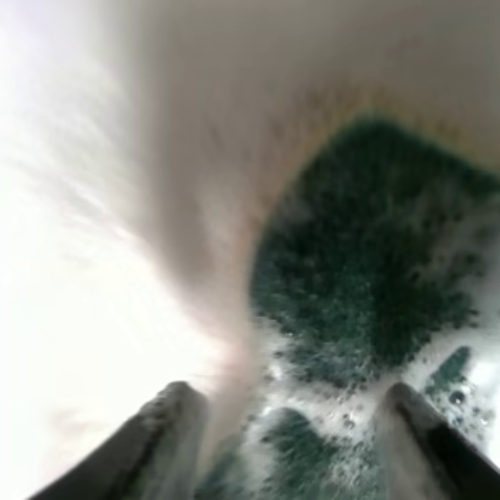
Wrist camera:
Relative to the hand, does the foamy green sponge at 384,273 fall on the left or right?

right

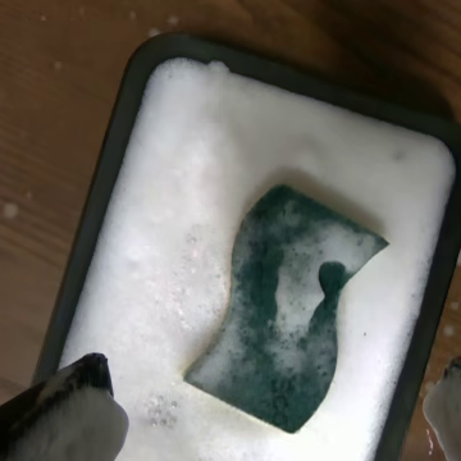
Relative to the hand, does the white sponge dish at 101,210 fall on the left or right?

left

